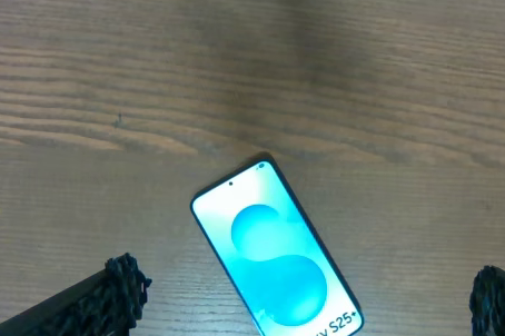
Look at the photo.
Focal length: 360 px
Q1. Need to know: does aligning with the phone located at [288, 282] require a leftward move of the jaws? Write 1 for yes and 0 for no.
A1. 1

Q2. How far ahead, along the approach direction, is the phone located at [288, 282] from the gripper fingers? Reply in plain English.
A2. Looking down the gripper's axis, the fingertips are behind the phone located at [288, 282] by 141mm.

